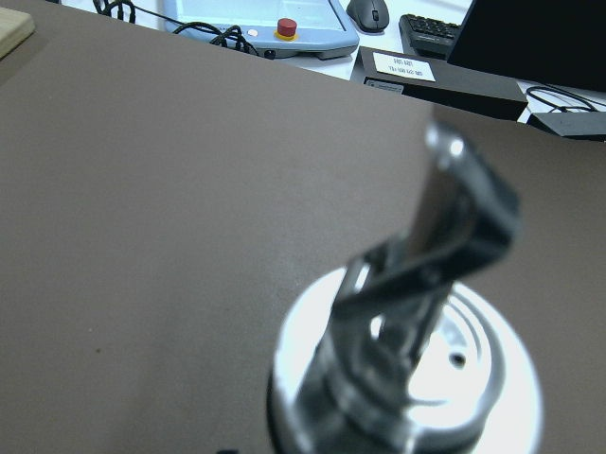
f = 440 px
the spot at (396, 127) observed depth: 0.43 metres
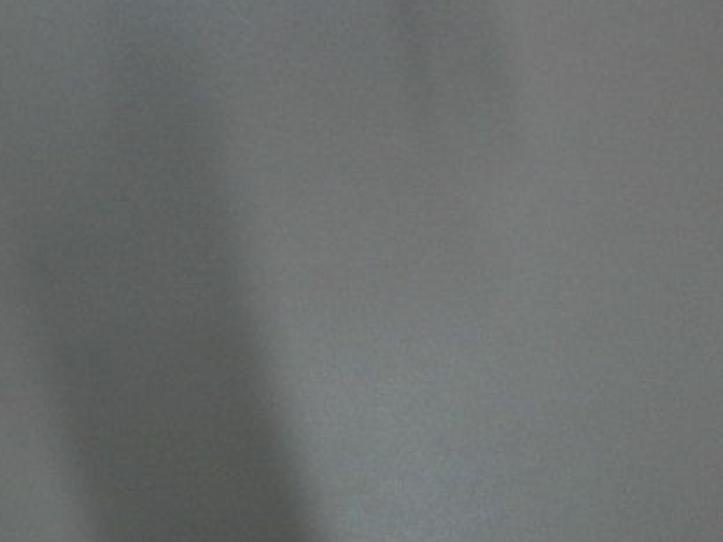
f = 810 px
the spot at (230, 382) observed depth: 0.35 metres
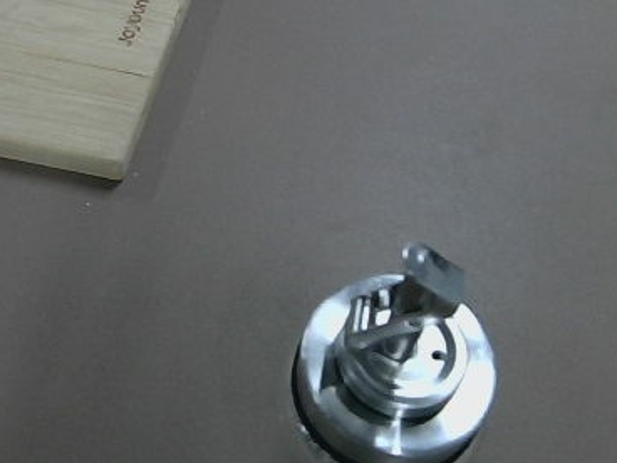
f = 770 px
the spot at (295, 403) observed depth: 0.21 metres
